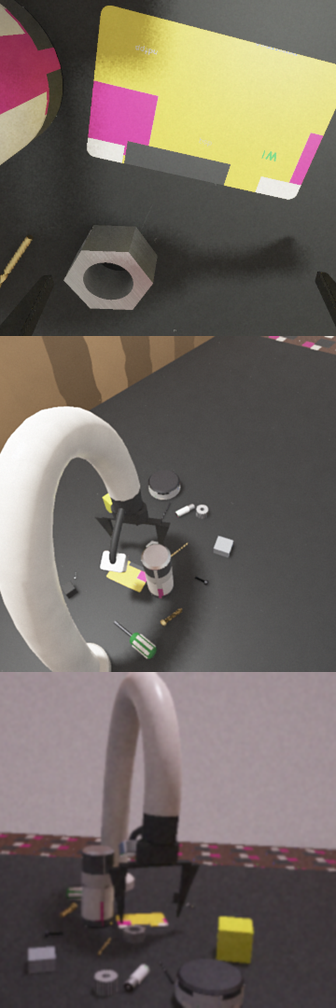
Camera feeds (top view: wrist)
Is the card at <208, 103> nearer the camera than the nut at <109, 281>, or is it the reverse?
card
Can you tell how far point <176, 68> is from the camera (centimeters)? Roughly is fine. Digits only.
11
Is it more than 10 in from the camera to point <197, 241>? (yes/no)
no
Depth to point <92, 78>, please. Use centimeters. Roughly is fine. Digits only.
11
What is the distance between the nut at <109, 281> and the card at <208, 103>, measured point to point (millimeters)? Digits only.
91
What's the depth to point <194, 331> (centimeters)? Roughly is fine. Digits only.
17
